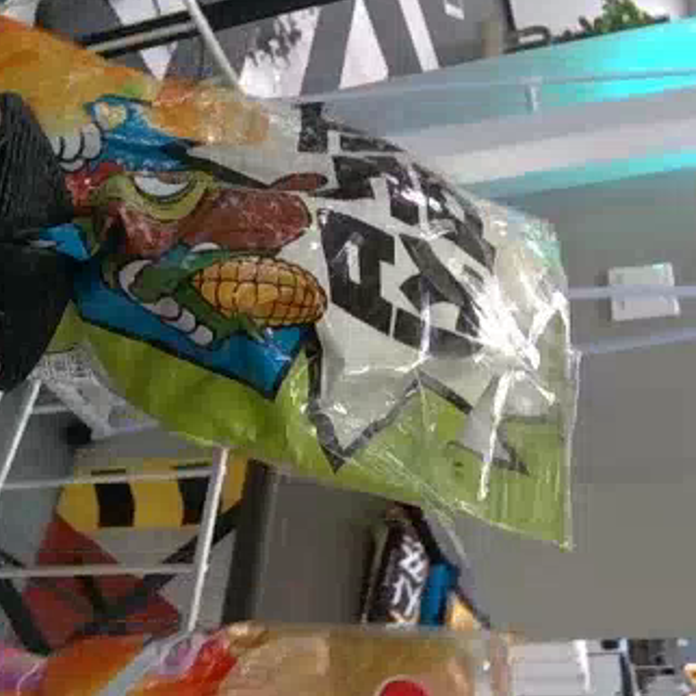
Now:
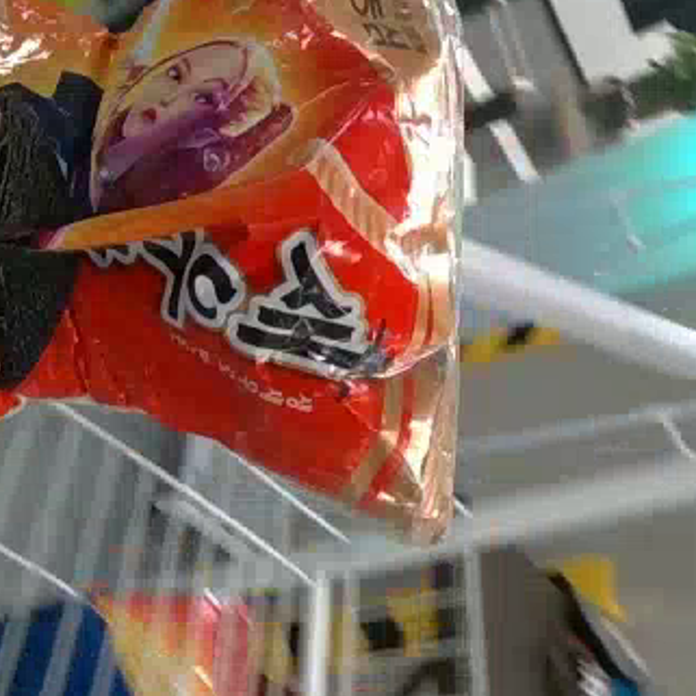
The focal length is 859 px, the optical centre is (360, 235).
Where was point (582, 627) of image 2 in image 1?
[412, 511]
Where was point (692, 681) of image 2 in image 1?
[507, 587]
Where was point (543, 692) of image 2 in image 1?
[355, 561]
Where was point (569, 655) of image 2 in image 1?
[390, 530]
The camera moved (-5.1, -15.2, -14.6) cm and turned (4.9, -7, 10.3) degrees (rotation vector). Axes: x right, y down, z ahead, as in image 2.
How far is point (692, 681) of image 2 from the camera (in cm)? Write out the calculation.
Match in image 1: (507, 587)
Lens distortion: too large to triangulate
Estimated depth ≈ 175.9 cm
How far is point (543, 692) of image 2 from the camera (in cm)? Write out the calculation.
Match in image 1: (355, 561)
Lens distortion: too large to triangulate
Estimated depth ≈ 123.3 cm
